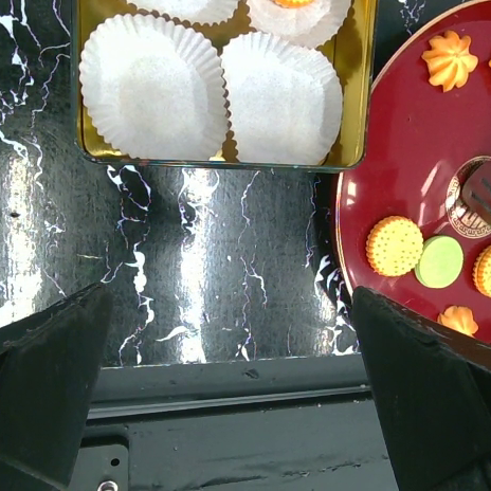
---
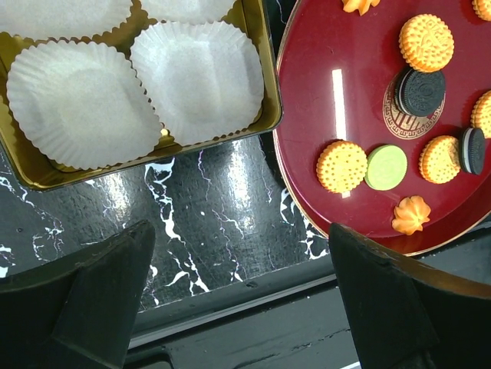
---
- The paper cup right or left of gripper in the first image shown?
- Right
